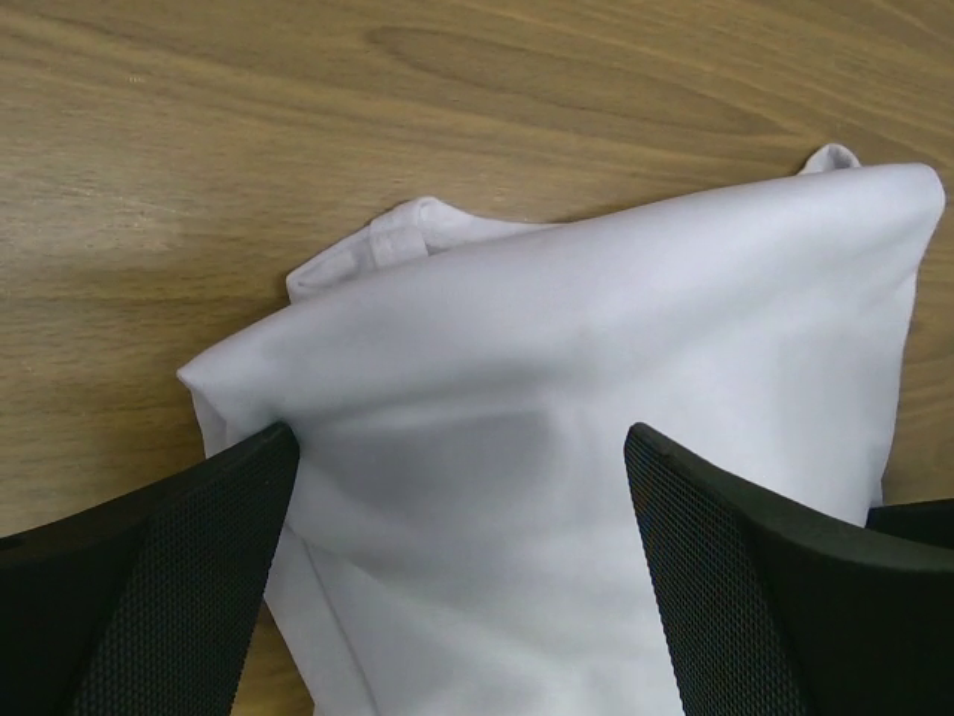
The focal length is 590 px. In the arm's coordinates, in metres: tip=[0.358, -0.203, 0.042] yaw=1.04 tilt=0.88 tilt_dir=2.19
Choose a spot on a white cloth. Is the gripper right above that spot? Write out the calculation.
White cloth: at (462, 364)
Spot straight below the gripper: (446, 434)
Gap right in the image ≈ 0.002 m
Gap up in the image ≈ 0.019 m
Image right, in the arm's axes = (cos(yaw), sin(yaw)) = (cos(1.04), sin(1.04)) = (0.506, 0.862)
Image up, in the arm's axes = (-sin(yaw), cos(yaw)) = (-0.862, 0.506)
Move = gap right × image right + gap up × image up = 0.002 × (0.506, 0.862) + 0.019 × (-0.862, 0.506) = (-0.015, 0.011) m
New position = tip + move = (0.358, -0.203) + (-0.015, 0.011) = (0.343, -0.192) m
Length of the move = √((-0.015)² + 0.011²) = 0.019 m
Lined up (within 0.02 m)? 0.019 < 0.02, so yes
